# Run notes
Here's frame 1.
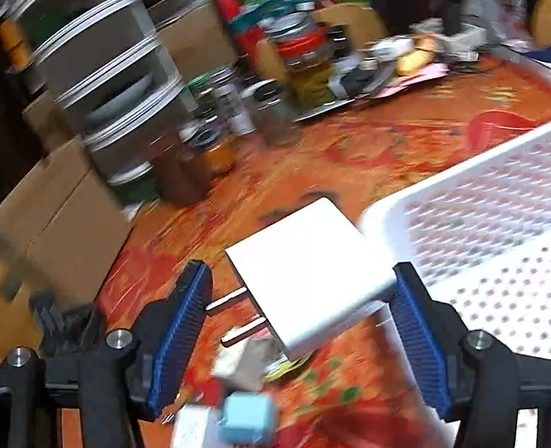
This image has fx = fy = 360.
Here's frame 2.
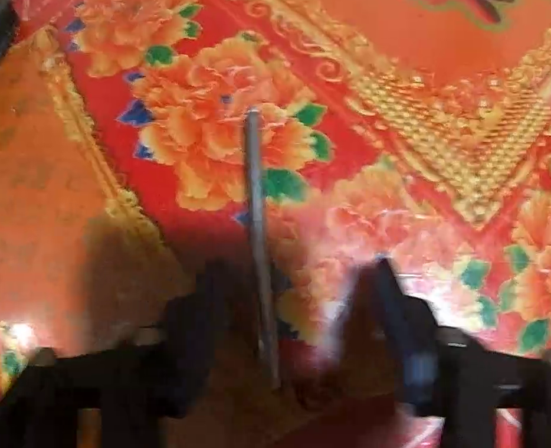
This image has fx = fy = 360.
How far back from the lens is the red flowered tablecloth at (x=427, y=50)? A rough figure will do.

Its depth is about 165 millimeters.

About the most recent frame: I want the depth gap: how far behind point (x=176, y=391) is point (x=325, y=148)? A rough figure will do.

My estimate is 82 millimeters.

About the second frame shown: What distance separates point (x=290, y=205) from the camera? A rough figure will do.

Around 148 millimeters.

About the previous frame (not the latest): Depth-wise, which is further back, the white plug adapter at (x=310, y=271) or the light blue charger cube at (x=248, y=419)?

The light blue charger cube is the farther one.

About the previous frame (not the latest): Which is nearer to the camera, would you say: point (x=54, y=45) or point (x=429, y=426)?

Point (x=429, y=426) is nearer the lens.

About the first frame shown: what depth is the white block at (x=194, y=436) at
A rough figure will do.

About 255 millimeters from the camera.

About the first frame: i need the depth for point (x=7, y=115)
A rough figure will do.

Close to 972 millimeters.

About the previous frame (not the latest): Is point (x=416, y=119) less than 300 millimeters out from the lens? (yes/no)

no

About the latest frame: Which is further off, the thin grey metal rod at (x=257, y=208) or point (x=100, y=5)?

Point (x=100, y=5) is farther.

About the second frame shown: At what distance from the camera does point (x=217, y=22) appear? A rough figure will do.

Roughly 180 millimeters.

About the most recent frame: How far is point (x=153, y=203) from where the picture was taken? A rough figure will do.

153 millimeters, roughly.

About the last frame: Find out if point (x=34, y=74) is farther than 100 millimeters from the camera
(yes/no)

yes

